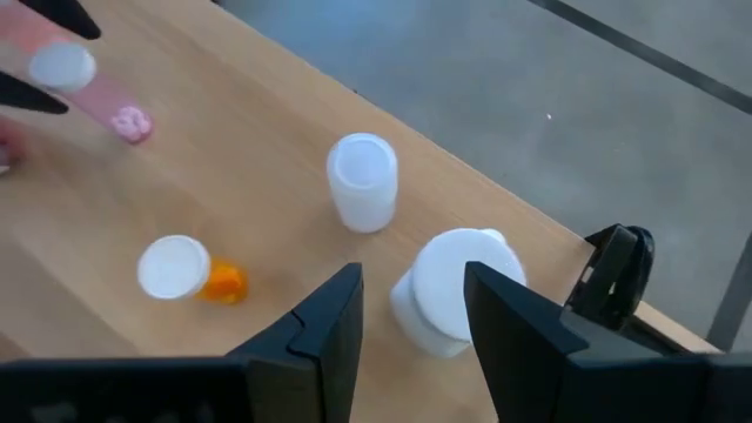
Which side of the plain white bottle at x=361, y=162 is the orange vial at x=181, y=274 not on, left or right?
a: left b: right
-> b
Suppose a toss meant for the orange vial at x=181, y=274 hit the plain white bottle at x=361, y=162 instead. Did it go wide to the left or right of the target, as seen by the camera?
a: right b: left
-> a
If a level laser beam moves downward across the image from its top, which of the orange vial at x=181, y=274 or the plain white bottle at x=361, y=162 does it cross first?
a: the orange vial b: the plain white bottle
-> b
